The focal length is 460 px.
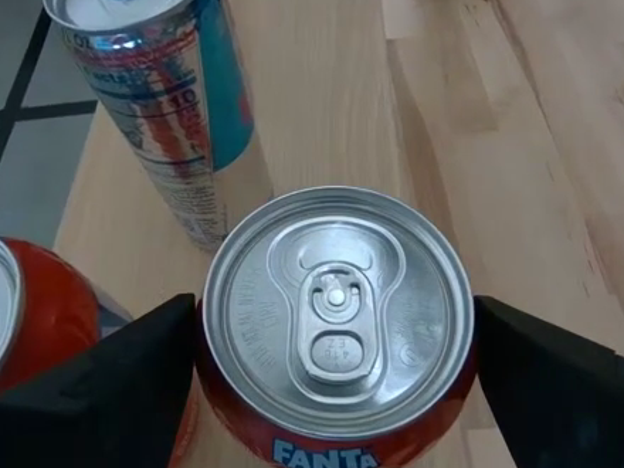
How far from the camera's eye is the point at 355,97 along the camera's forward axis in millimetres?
286

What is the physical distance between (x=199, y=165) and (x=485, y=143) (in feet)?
1.121

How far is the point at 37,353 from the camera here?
0.103 meters

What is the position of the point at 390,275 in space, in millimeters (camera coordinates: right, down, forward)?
(16, 9, 96)

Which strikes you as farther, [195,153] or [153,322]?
[195,153]

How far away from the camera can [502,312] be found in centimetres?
9.5

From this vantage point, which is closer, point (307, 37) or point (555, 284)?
point (307, 37)

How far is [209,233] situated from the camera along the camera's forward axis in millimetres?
221

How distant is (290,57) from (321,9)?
5.4cm

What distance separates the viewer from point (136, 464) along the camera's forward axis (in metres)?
0.071

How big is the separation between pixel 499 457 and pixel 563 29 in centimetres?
45.7

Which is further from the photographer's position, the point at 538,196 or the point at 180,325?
the point at 538,196

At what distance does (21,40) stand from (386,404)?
2470 millimetres

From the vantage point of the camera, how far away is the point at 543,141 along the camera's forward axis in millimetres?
439

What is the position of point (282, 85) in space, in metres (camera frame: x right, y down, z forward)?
(-0.019, -0.096, 0.297)

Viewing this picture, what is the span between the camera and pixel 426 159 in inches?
17.29

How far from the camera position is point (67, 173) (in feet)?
5.170

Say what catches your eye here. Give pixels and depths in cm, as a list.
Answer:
- red Fanta can (335, 335): 9.0 cm
